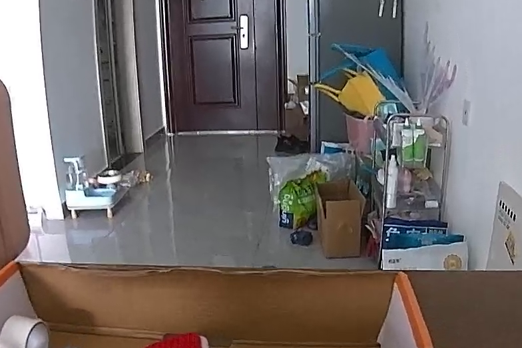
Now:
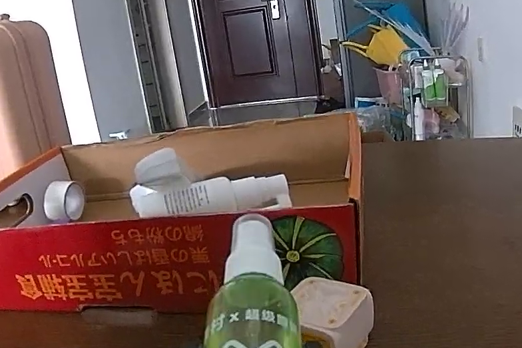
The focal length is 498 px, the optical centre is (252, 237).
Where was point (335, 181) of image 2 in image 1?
[365, 347]
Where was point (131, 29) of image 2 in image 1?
[96, 45]
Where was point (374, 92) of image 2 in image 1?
[341, 137]
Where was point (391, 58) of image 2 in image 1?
[365, 107]
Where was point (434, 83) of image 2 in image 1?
[413, 144]
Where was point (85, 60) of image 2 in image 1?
[46, 78]
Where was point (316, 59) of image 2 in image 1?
[280, 93]
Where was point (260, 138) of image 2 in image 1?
[281, 289]
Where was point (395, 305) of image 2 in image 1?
out of view
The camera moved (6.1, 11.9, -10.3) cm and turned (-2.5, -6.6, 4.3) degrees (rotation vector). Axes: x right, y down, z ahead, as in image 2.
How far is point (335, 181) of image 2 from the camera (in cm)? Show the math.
In image 1: (365, 347)
Lens distortion: small
Without the rotation = (365, 347) rotated by (2.5, 6.6, -4.3) degrees = (433, 317)
Shift in y = 317 - 181 = 136 px
Pixels from centre = 317 - 237 = 80 px
Depth = (focal length * move down - pixels from centre * move ahead) / shift = (498 * 11.9 - 80 * (-10.3)) / 136 = (5926.2 - (-824)) / 136 = 6750.2 / 136 = 49.6 cm
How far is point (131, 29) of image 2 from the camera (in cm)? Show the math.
In image 1: (96, 45)
Lens distortion: too large to triangulate
Depth ≈ 332.4 cm
